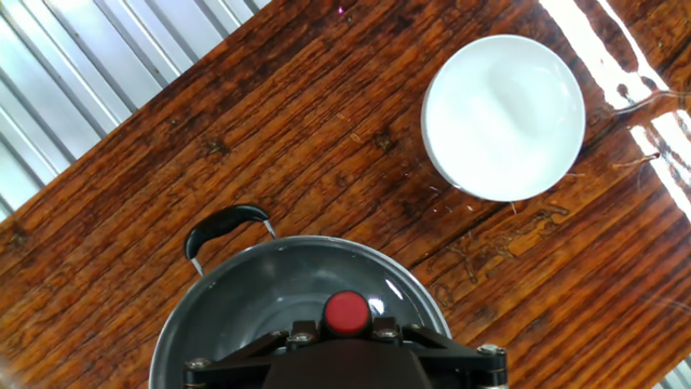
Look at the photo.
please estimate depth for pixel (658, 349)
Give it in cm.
56.9cm
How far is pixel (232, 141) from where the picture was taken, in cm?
50.6cm
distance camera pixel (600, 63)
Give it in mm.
543mm
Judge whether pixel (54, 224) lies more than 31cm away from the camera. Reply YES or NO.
YES
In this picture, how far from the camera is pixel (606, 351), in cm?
56.2cm
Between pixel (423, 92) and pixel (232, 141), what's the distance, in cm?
20.9cm
